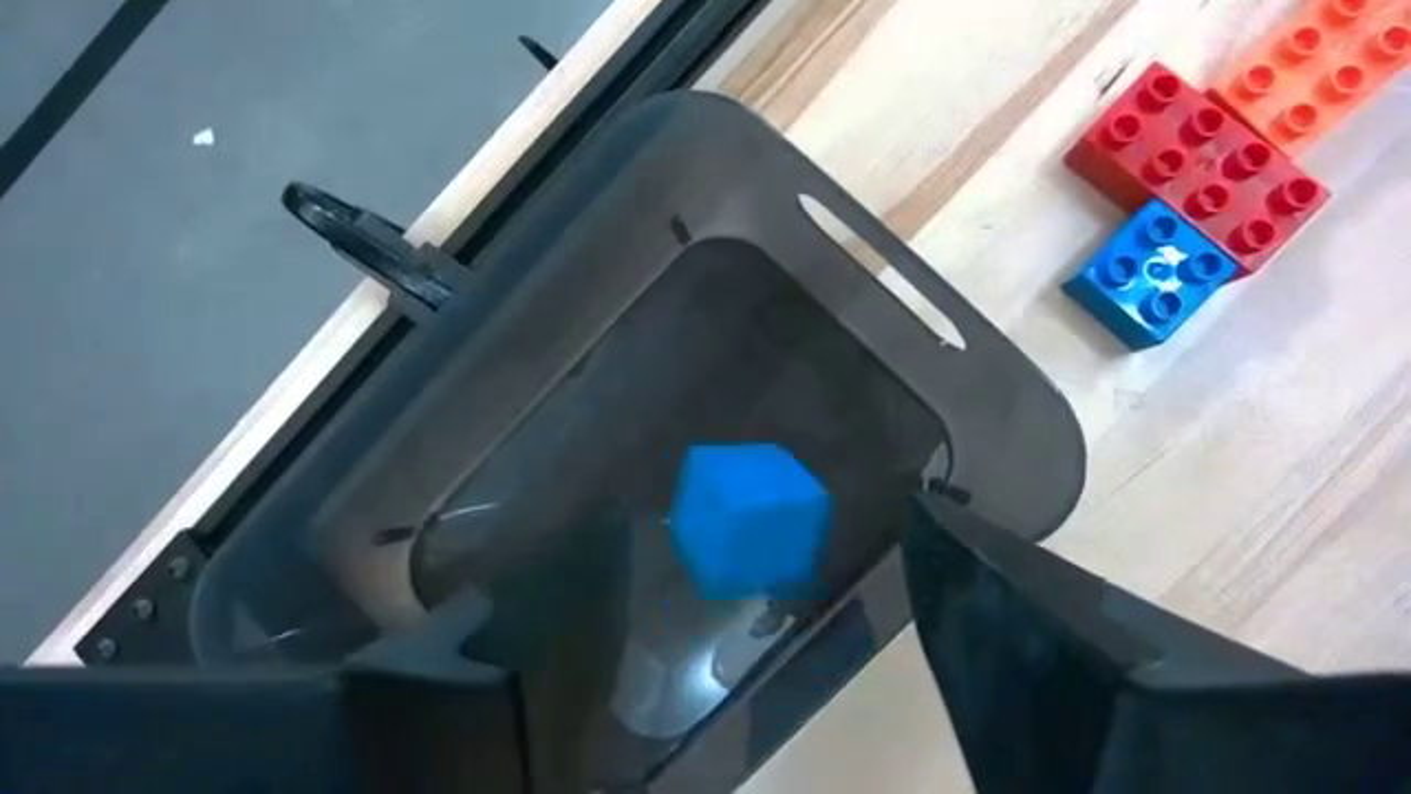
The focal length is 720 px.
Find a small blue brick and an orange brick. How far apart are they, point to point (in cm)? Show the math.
Small blue brick: at (1158, 267), depth ≈ 21.1 cm
Orange brick: at (1326, 58), depth ≈ 20.5 cm
Gap in the image plane ≈ 7.5 cm
Depth gap = 21.1 - 20.5 = 0.6 cm
Distance = √(gap in the image plane² + depth gap²) = √(7.5² + 0.6²) = 7.5 cm
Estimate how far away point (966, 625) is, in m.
0.08
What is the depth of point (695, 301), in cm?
25.0
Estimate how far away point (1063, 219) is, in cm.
23.4
